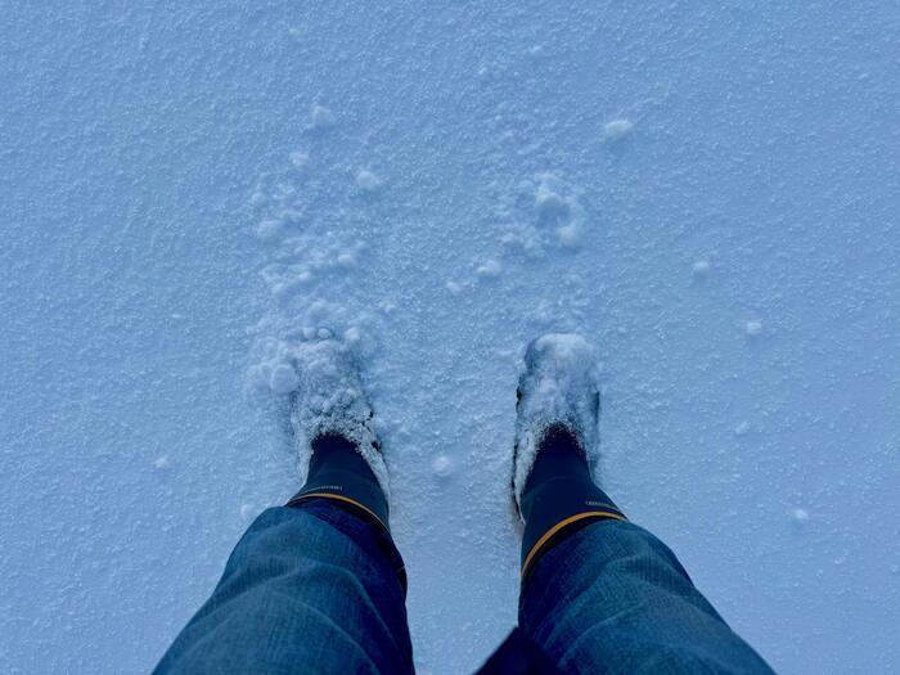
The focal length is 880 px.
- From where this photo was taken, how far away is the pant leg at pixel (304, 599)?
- 724 mm.
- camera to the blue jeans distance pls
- 756 mm.
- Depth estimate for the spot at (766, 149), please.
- 963 mm.
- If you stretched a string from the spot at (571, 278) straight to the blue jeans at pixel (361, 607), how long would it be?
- 413 mm.
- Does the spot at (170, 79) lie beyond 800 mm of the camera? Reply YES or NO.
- YES.
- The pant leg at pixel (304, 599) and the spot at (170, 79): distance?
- 597 mm.
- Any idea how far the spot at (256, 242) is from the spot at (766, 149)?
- 567 mm.
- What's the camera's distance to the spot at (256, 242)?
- 962 mm.
